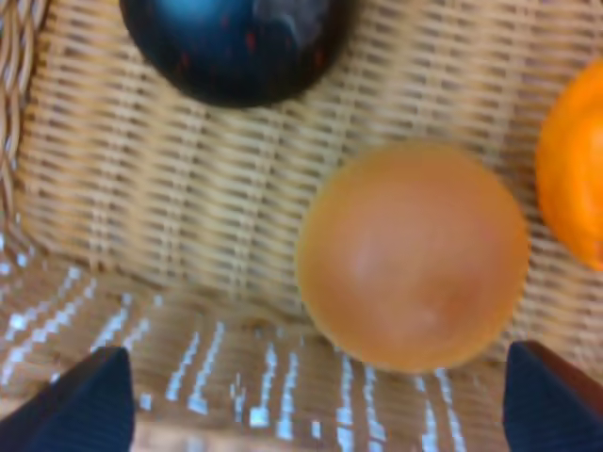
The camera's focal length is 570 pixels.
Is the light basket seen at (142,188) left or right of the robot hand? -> Left
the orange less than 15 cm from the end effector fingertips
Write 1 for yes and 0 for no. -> 1
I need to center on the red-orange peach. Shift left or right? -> Right
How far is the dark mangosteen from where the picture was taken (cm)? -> 13.7 cm
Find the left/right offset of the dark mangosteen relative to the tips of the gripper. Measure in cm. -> Left by 2.0 cm
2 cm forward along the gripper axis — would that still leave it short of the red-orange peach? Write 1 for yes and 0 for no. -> 1
